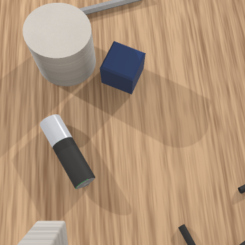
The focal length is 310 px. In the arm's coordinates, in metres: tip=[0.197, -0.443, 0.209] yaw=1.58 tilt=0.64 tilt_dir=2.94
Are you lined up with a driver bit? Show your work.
Driver bit: at (105, 5)
Going straight down, the gripper lands at: (150, 238)
Gap right in the picture ~ -0.039 m
Gap up in the picture ~ 0.175 m
Picture right, in the arm's axes = (cos(yaw), sin(yaw)) = (cos(1.58), sin(1.58)) = (-0.009, 1.000)
Picture up, in the arm's axes = (-sin(yaw), cos(yaw)) = (-1.000, -0.009)
Move = gap right * picture right + gap up * picture up = -0.039 * (-0.009, 1.000) + 0.175 * (-1.000, -0.009) = (-0.175, -0.041) m
Target = tip + move = (0.197, -0.443) + (-0.175, -0.041) = (0.022, -0.484) m
Length of the move = sqrt((-0.175)**2 + (-0.041)**2) = 0.180 m
Lined up (within 0.02 m)? 0.180 >= 0.02, so no
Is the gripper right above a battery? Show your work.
Battery: at (67, 151)
Going straight down, the gripper lands at: (150, 238)
Gap right in the picture ~ -0.055 m
Gap up in the picture ~ 0.052 m
Picture right, in the arm's axes = (cos(yaw), sin(yaw)) = (cos(1.58), sin(1.58)) = (-0.009, 1.000)
Picture up, in the arm's axes = (-sin(yaw), cos(yaw)) = (-1.000, -0.009)
Move = gap right * picture right + gap up * picture up = -0.055 * (-0.009, 1.000) + 0.052 * (-1.000, -0.009) = (-0.052, -0.055) m
Target = tip + move = (0.197, -0.443) + (-0.052, -0.055) = (0.145, -0.498) m
Length of the move = sqrt((-0.052)**2 + (-0.055)**2) = 0.076 m
Lined up (within 0.02 m)? 0.076 >= 0.02, so no
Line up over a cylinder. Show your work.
Cylinder: at (60, 43)
Going straight down, the gripper lands at: (150, 238)
Gap right in the picture ~ -0.062 m
Gap up in the picture ~ 0.116 m
Picture right, in the arm's axes = (cos(yaw), sin(yaw)) = (cos(1.58), sin(1.58)) = (-0.009, 1.000)
Picture up, in the arm's axes = (-sin(yaw), cos(yaw)) = (-1.000, -0.009)
Move = gap right * picture right + gap up * picture up = -0.062 * (-0.009, 1.000) + 0.116 * (-1.000, -0.009) = (-0.115, -0.063) m
Target = tip + move = (0.197, -0.443) + (-0.115, -0.063) = (0.082, -0.506) m
Length of the move = sqrt((-0.115)**2 + (-0.063)**2) = 0.131 m
Lined up to begin with (within 0.02 m)? 0.131 >= 0.02, so no
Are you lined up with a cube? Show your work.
Cube: at (122, 67)
Going straight down, the gripper lands at: (150, 238)
Gap right in the picture ~ -0.023 m
Gap up in the picture ~ 0.109 m
Picture right, in the arm's axes = (cos(yaw), sin(yaw)) = (cos(1.58), sin(1.58)) = (-0.009, 1.000)
Picture up, in the arm's axes = (-sin(yaw), cos(yaw)) = (-1.000, -0.009)
Move = gap right * picture right + gap up * picture up = -0.023 * (-0.009, 1.000) + 0.109 * (-1.000, -0.009) = (-0.109, -0.024) m
Target = tip + move = (0.197, -0.443) + (-0.109, -0.024) = (0.088, -0.467) m
Length of the move = sqrt((-0.109)**2 + (-0.024)**2) = 0.112 m
Lined up (within 0.02 m)? 0.112 >= 0.02, so no
